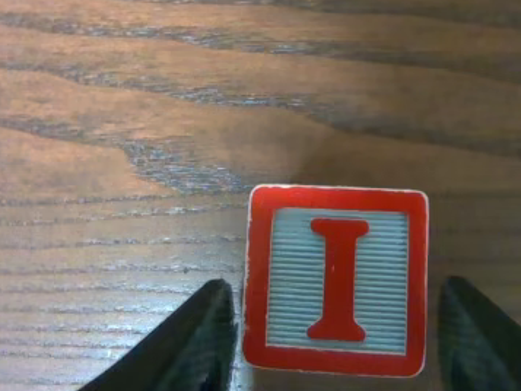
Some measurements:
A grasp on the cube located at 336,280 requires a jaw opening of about 3 cm.
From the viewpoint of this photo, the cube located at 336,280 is 8 cm away.
